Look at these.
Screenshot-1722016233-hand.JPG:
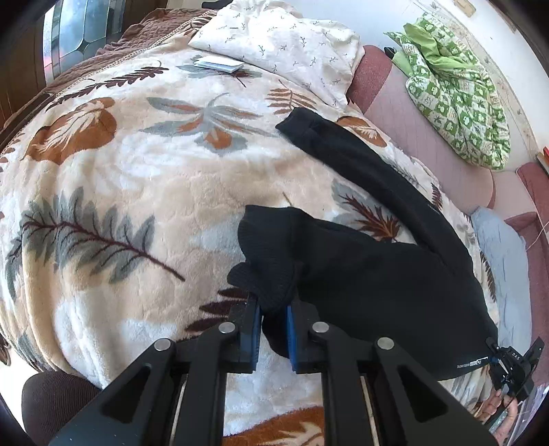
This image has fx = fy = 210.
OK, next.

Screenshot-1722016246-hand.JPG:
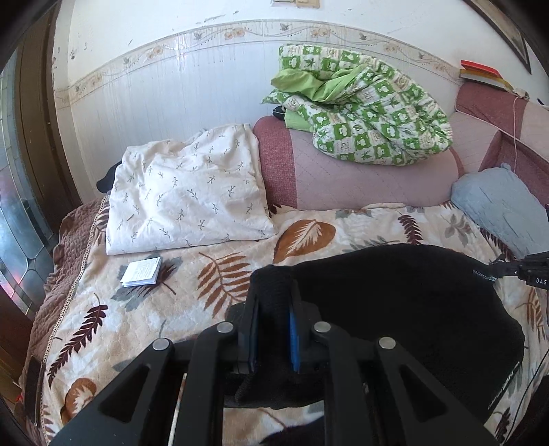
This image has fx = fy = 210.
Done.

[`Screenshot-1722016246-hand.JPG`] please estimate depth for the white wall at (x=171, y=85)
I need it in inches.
22.0 inches
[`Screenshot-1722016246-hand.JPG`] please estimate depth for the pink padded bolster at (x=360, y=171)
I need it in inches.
19.8 inches
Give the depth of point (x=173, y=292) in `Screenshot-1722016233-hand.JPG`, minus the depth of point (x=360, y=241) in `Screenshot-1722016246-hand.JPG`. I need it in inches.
-11.8 inches
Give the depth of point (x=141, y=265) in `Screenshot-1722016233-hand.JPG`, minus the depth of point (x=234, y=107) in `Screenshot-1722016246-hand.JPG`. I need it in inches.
-20.3 inches
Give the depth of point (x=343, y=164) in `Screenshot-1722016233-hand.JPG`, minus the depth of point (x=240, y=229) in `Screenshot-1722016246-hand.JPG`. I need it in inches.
-6.3 inches
